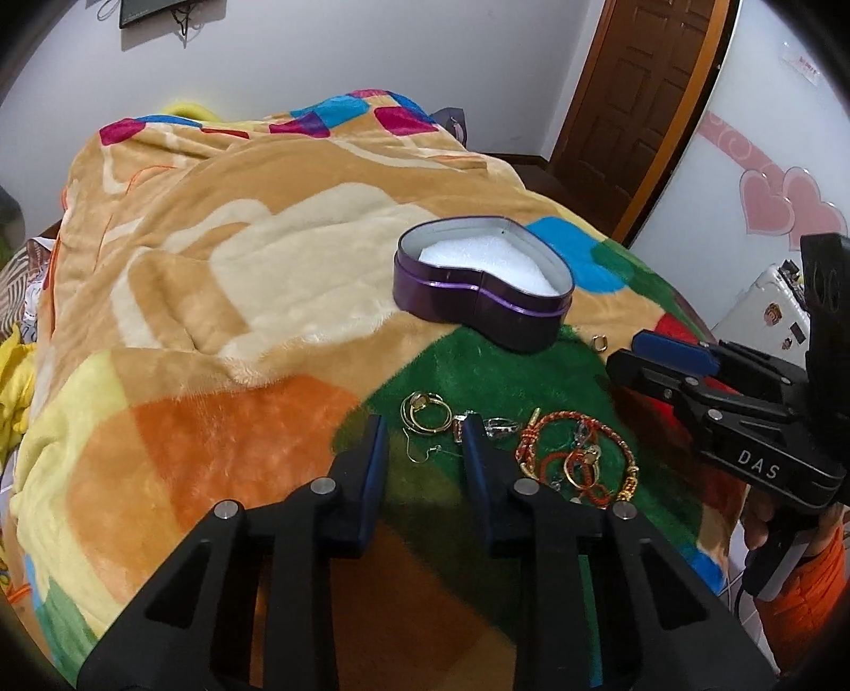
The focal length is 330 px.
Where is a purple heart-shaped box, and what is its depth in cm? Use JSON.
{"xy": [524, 322], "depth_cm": 15.7}
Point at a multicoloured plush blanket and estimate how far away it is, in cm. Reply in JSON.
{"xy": [222, 329], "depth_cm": 15.5}
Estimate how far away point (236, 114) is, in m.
0.881
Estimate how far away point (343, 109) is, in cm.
53.7
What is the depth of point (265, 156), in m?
0.239
